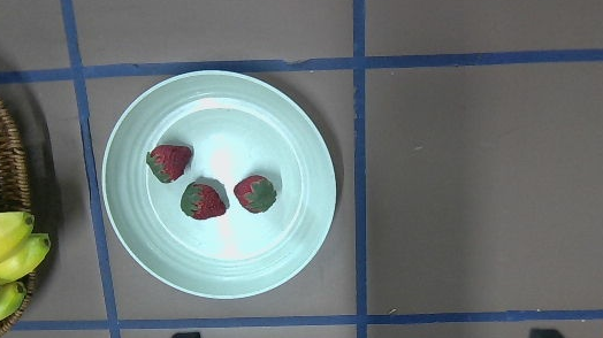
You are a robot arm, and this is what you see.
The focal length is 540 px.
the plate @ (x=243, y=129) width, estimated:
198 millimetres
depth reading for the plate @ (x=243, y=129):
461 millimetres
